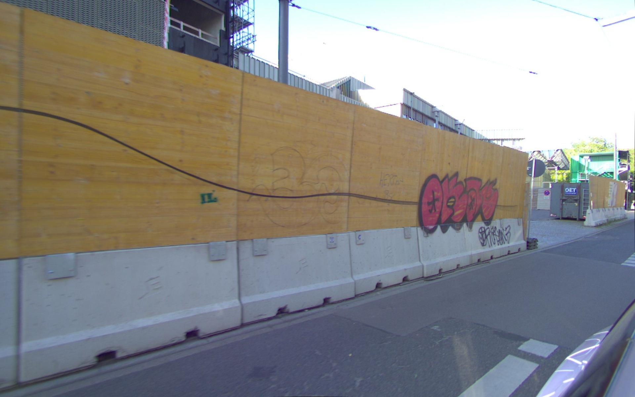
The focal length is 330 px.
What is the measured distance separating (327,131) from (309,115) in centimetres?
41

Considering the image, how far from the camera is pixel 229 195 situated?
159 inches

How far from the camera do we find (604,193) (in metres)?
21.5

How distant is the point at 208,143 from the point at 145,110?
2.36 ft

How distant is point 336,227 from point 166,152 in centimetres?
274

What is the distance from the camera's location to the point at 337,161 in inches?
203

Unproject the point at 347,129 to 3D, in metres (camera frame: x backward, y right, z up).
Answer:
(-5.24, 0.55, 1.00)

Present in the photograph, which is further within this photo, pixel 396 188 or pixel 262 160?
pixel 396 188

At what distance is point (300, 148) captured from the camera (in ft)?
15.4

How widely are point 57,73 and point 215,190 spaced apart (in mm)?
1780

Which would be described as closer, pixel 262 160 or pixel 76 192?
pixel 76 192

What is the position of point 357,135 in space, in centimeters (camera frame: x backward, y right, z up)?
(-538, 72, 93)

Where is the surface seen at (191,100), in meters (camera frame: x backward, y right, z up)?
(-3.67, -1.36, 1.02)

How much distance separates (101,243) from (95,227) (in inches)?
6.3

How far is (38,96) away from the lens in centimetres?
281

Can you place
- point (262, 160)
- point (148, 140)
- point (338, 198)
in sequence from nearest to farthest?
point (148, 140)
point (262, 160)
point (338, 198)

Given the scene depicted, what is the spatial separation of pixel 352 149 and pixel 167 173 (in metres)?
2.88

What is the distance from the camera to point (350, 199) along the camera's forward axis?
5431mm

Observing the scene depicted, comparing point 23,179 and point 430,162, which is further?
point 430,162

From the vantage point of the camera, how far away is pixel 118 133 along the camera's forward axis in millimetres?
3254

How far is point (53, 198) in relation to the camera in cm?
294

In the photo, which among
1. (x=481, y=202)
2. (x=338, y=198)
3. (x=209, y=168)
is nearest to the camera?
(x=209, y=168)

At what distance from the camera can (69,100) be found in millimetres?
2966
